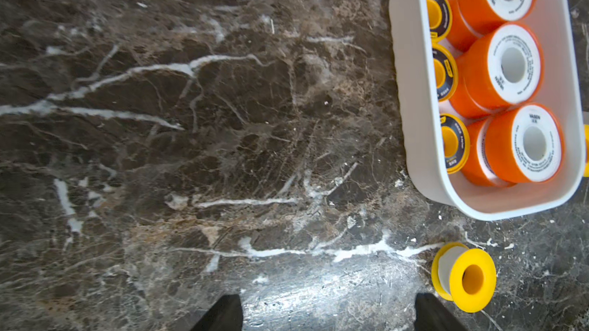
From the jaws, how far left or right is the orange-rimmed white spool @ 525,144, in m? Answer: Looks like 0.199 metres to the right.
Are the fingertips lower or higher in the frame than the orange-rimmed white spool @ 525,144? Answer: The fingertips are lower in the frame.
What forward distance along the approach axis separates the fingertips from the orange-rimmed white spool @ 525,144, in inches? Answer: 6.4 inches along the approach axis.
